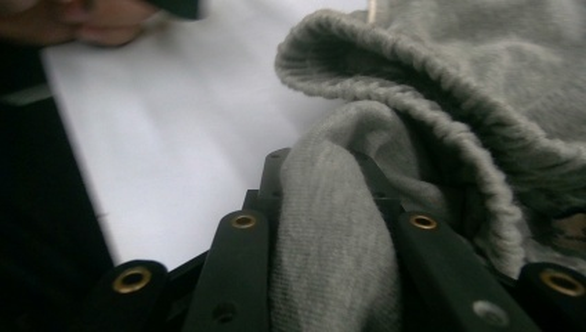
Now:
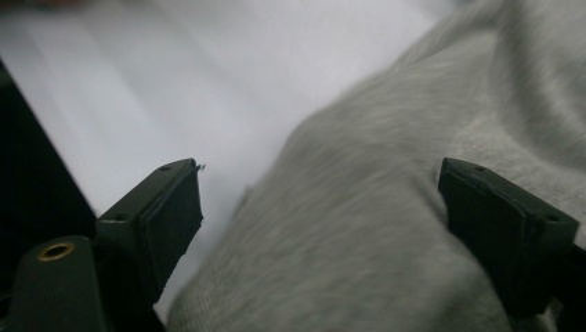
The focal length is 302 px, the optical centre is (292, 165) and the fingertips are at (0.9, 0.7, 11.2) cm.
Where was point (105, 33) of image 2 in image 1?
[138, 70]
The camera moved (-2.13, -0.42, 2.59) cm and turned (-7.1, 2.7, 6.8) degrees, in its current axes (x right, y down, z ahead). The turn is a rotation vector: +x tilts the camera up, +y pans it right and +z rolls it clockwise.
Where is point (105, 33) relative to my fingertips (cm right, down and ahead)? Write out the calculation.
Same point in image 1: (138, 70)
Lens distortion: small
Without the rotation = (138, 70) rotated by (7.1, -2.7, -6.8) degrees = (99, 45)
Disparity in y = 45 - 33 = 12 px
Pixels from centre = 45 - 165 = -120 px
Depth = (focal length · move down - pixels from centre · move ahead) / disparity = (302 · (-0.42) - (-120) · 2.59) / 12 = (-126.84 - (-310.8)) / 12 = 183.96 / 12 = 15.3 cm
Right of the camera ≈ -9.6 cm
Down from the camera ≈ -6.8 cm
Offset = (right, down, depth) - fingertips = (-9.6, -6.8, 15.3) - (0.9, 0.7, 11.2) = (-10.5, -7.5, 4.1) cm
Would the fingertips close on that exact spot? no
